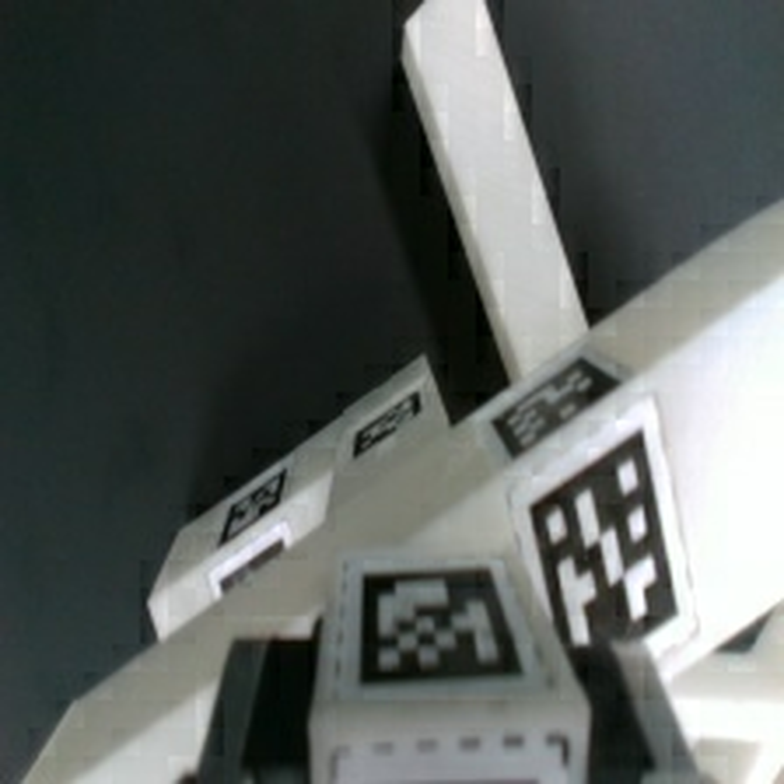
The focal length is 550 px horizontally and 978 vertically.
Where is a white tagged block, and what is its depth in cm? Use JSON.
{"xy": [453, 61], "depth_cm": 14.9}
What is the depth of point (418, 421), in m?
0.149
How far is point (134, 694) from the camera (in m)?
0.115
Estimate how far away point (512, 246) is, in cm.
15.4
